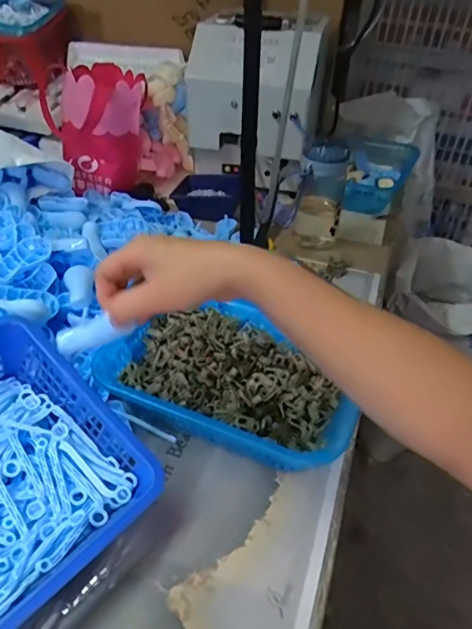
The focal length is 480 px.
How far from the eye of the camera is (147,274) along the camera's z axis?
0.37 meters

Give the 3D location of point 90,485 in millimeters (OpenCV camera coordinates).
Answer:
(-119, 141, 391)

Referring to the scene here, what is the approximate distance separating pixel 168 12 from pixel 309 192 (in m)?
0.67

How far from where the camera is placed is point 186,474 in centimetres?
44.9

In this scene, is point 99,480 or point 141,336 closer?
point 99,480

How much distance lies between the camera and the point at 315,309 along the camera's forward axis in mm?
338

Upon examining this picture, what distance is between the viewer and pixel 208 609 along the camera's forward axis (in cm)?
35.5

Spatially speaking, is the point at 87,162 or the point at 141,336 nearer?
the point at 141,336

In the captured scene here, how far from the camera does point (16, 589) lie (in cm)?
32.7

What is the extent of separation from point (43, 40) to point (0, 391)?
0.90 meters

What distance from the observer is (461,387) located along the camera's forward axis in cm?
31.4

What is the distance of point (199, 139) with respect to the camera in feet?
2.99

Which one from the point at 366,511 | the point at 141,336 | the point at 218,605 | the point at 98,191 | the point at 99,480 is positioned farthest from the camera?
the point at 366,511

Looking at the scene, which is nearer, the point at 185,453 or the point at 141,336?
the point at 185,453

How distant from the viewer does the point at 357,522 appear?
1.09 meters

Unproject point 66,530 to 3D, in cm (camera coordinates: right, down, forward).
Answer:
(-13.1, 16.7, 36.7)

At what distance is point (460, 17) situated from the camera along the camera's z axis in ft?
5.34

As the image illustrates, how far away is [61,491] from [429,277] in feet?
3.88

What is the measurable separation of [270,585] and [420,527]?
32.55 inches

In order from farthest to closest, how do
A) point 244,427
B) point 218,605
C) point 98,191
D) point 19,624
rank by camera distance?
point 98,191, point 244,427, point 218,605, point 19,624

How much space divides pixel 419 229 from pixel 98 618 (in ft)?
4.31

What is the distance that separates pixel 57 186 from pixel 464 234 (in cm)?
179.6

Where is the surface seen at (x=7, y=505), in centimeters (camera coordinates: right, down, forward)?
(-17.8, 14.8, 37.0)
